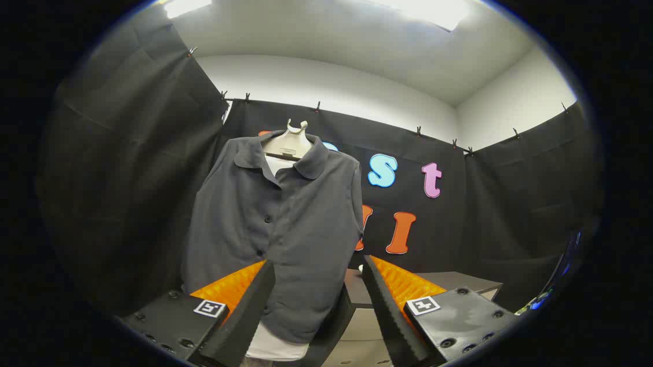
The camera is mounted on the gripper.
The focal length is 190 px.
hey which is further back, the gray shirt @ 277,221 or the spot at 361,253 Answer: spot at 361,253
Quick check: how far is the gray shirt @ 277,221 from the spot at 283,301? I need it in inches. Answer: 9.5
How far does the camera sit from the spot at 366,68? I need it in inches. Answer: 91.3
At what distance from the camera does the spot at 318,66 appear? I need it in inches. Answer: 91.1
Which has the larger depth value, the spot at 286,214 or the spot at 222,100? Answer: spot at 222,100
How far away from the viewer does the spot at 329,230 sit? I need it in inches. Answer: 17.9
